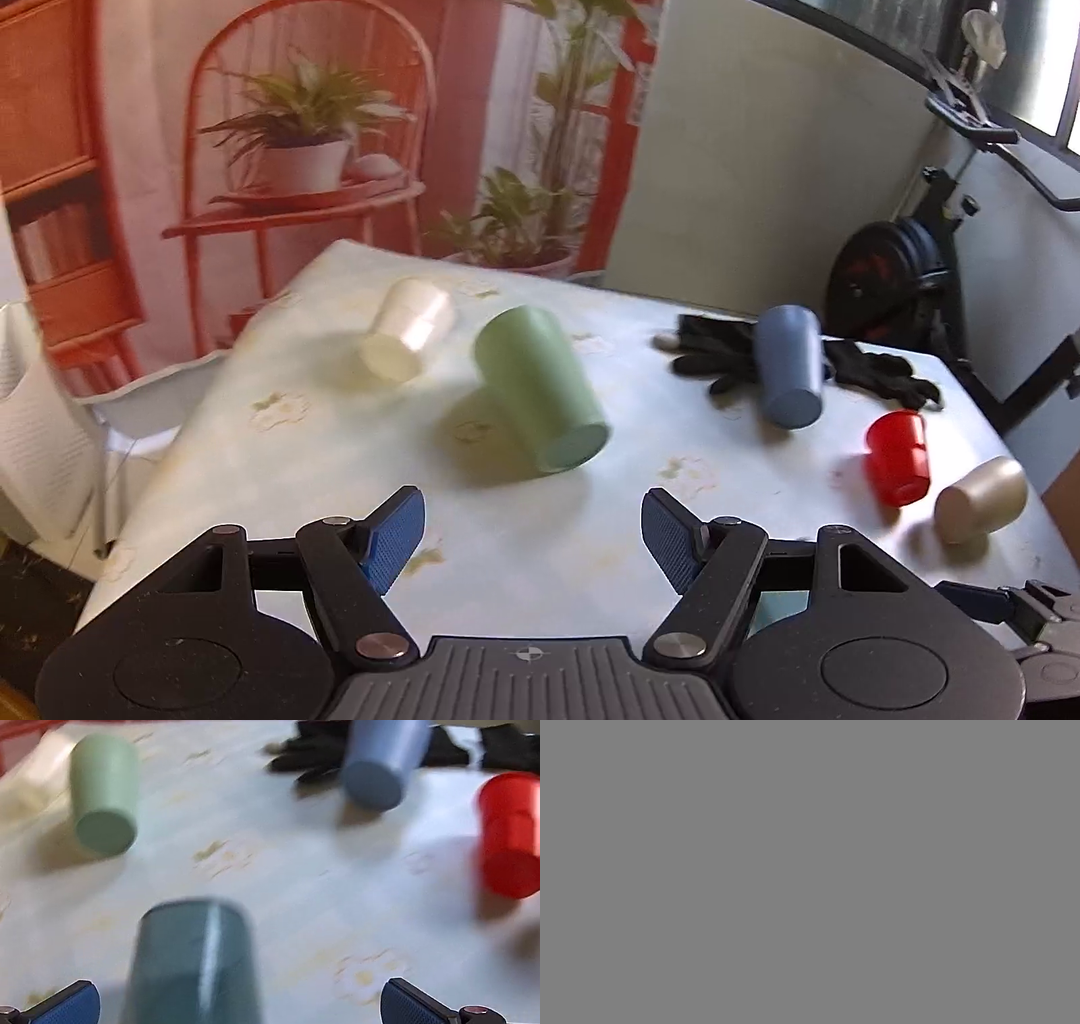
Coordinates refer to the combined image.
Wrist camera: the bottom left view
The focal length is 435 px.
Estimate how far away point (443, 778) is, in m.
0.35
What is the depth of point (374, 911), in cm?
26.1
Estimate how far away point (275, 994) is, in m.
0.23
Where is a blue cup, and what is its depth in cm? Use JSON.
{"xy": [386, 747], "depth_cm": 30.3}
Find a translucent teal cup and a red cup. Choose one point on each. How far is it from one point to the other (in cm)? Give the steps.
Translucent teal cup: pixel (193, 998), depth ~ 16.1 cm
Red cup: pixel (516, 835), depth ~ 22.1 cm
Gap across the image ~ 19.4 cm
Depth gap = 22.1 - 16.1 = 6.0 cm
Total distance = sqrt(gap across the image**2 + depth gap**2) = sqrt(19.4**2 + 6.0**2) = 20.3 cm
